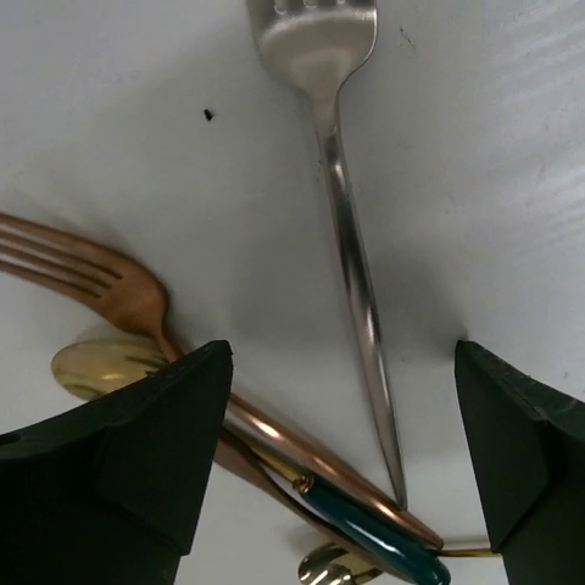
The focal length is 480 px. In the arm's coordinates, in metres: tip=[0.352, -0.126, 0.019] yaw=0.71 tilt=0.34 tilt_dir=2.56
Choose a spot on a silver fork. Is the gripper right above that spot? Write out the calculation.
Silver fork: pixel (315, 43)
Spot straight below the gripper: (340, 345)
Error right in the image ≈ -0.003 m
Error up in the image ≈ 0.086 m
Image right, in the arm's axes = (cos(yaw), sin(yaw)) = (cos(0.71), sin(0.71)) = (0.758, 0.652)
Image up, in the arm's axes = (-sin(yaw), cos(yaw)) = (-0.652, 0.758)
Move = error right × image right + error up × image up = -0.003 × (0.758, 0.652) + 0.086 × (-0.652, 0.758) = (-0.058, 0.063) m
Target = tip + move = (0.352, -0.126) + (-0.058, 0.063) = (0.294, -0.063) m
Length of the move = √((-0.058)² + 0.063²) = 0.086 m
Lined up (within 0.02 m)? 0.086 ≥ 0.02, so no
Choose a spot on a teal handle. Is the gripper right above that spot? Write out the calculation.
Teal handle: pixel (385, 541)
Spot straight below the gripper: (340, 345)
Error right in the image ≈ 0.016 m
Error up in the image ≈ -0.096 m
Image right, in the arm's axes = (cos(yaw), sin(yaw)) = (cos(0.71), sin(0.71)) = (0.758, 0.652)
Image up, in the arm's axes = (-sin(yaw), cos(yaw)) = (-0.652, 0.758)
Move = error right × image right + error up × image up = 0.016 × (0.758, 0.652) + (-0.096) × (-0.652, 0.758) = (0.075, -0.062) m
Target = tip + move = (0.352, -0.126) + (0.075, -0.062) = (0.427, -0.188) m
Length of the move = √(0.075² + (-0.062)²) = 0.097 m
Lined up (within 0.02 m)? 0.097 ≥ 0.02, so no
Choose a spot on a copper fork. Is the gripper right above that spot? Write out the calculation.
Copper fork: pixel (79, 268)
Spot straight below the gripper: (340, 345)
Error right in the image ≈ -0.077 m
Error up in the image ≈ 0.027 m
Image right, in the arm's axes = (cos(yaw), sin(yaw)) = (cos(0.71), sin(0.71)) = (0.758, 0.652)
Image up, in the arm's axes = (-sin(yaw), cos(yaw)) = (-0.652, 0.758)
Move = error right × image right + error up × image up = -0.077 × (0.758, 0.652) + 0.027 × (-0.652, 0.758) = (-0.076, -0.030) m
Target = tip + move = (0.352, -0.126) + (-0.076, -0.030) = (0.276, -0.156) m
Length of the move = √((-0.076)² + (-0.030)²) = 0.082 m
Lined up (within 0.02 m)? 0.082 ≥ 0.02, so no
